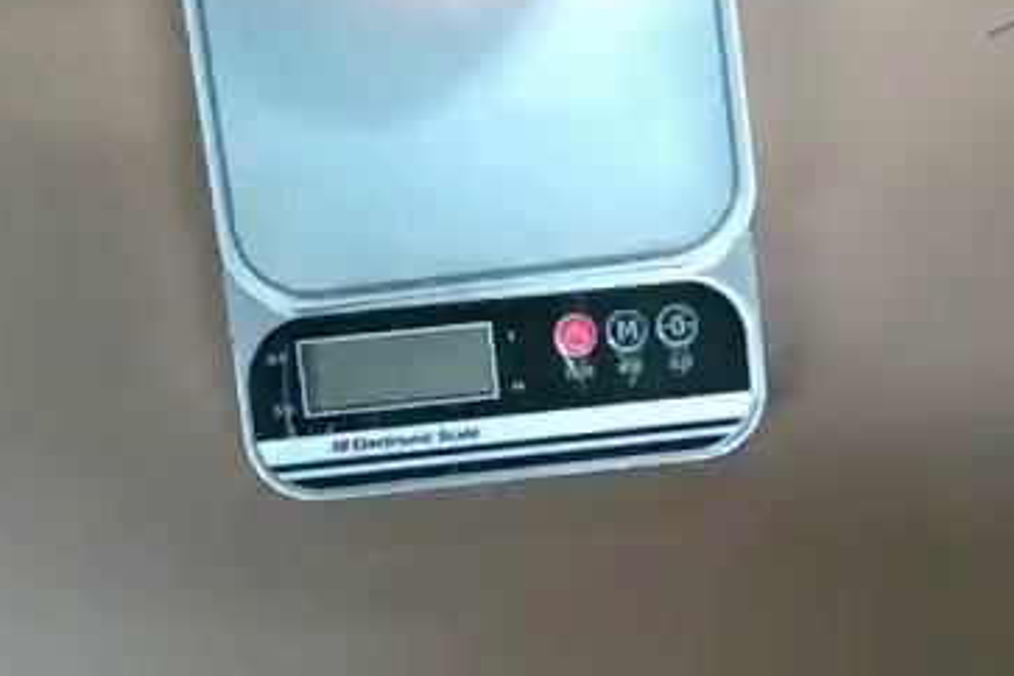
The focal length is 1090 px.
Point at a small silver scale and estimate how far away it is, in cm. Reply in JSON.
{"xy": [473, 113], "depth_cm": 28.6}
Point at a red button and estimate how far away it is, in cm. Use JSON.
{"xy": [579, 336], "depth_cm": 30.6}
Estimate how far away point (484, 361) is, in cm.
30.5
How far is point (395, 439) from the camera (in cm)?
30.5
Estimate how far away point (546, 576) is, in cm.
33.2
